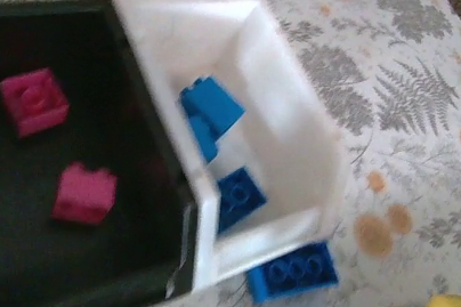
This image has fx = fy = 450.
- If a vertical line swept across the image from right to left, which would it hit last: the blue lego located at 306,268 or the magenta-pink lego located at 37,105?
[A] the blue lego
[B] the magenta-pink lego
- B
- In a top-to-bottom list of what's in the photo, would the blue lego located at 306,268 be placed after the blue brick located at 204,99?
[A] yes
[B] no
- A
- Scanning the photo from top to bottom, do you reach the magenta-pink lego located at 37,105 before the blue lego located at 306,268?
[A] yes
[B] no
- A
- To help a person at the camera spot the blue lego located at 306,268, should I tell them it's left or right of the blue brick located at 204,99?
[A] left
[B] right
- B
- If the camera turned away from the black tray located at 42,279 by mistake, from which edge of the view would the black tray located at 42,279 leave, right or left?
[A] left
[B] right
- A
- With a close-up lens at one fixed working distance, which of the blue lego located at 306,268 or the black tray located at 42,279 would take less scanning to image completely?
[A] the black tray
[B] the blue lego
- B
